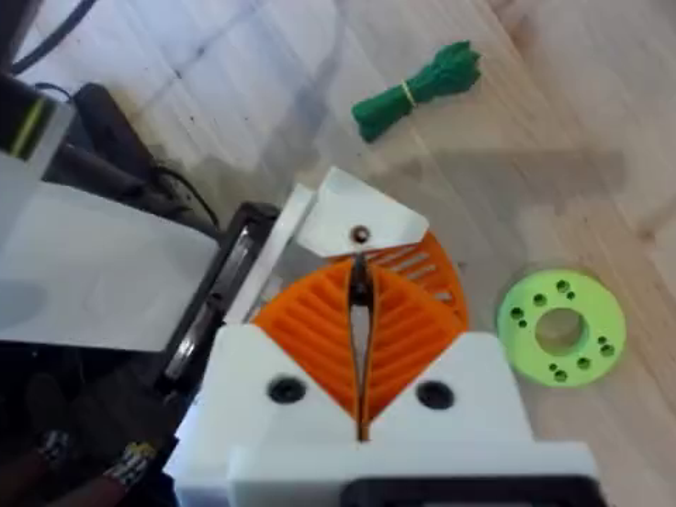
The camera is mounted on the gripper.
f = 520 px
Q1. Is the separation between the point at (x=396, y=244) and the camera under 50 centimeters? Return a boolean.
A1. True

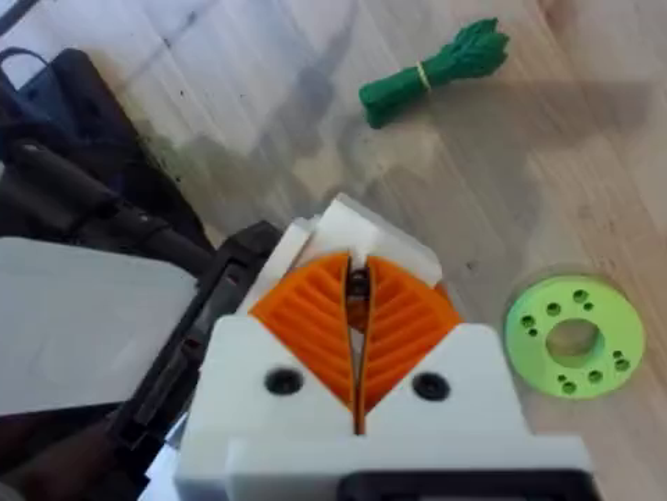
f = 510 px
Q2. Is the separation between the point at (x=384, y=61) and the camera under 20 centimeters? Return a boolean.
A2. False

